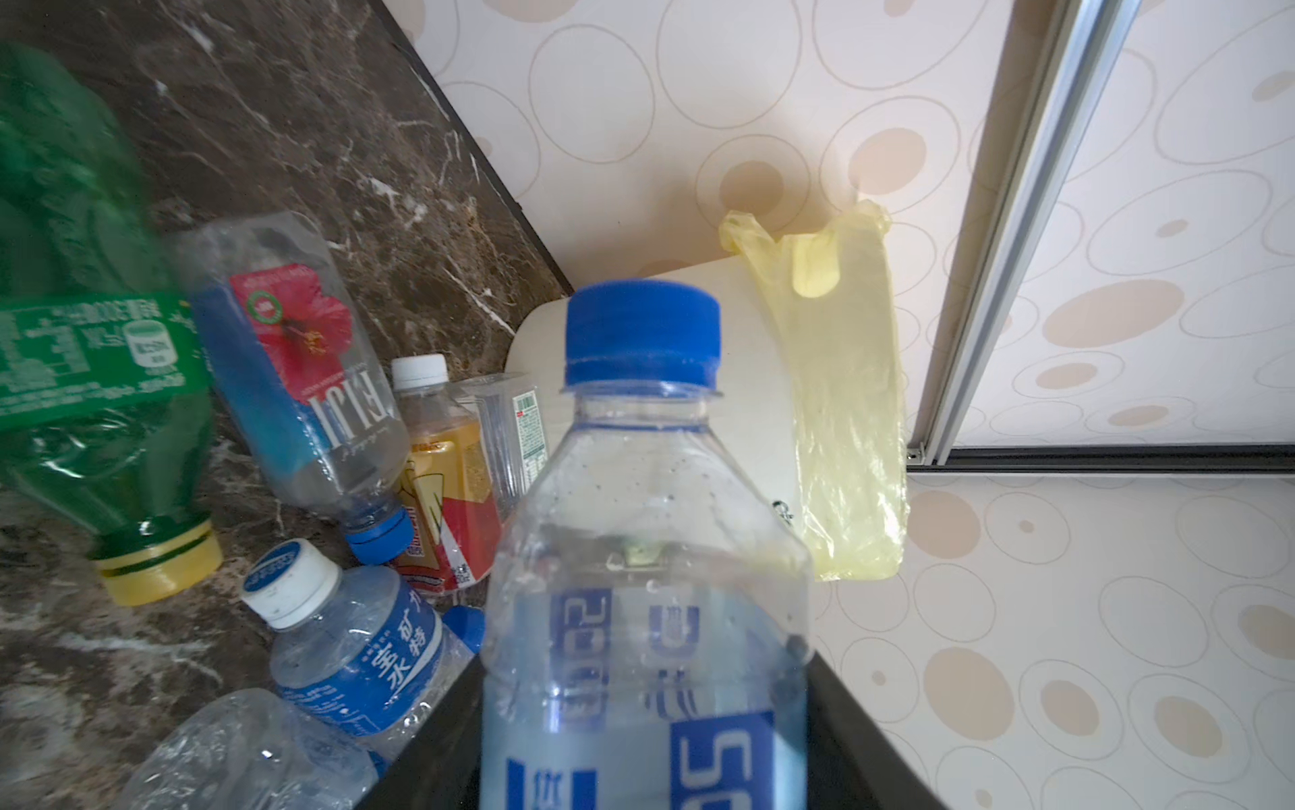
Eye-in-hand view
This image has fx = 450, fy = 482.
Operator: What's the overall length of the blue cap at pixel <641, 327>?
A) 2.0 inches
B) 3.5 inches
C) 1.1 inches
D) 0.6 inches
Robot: C
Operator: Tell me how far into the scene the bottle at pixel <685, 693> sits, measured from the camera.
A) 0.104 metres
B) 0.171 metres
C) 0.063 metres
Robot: C
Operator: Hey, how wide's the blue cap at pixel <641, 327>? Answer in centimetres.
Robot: 1.7 centimetres
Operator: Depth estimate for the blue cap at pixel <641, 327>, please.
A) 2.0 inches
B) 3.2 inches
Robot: B
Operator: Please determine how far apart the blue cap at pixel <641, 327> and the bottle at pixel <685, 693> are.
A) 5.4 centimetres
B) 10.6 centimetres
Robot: A
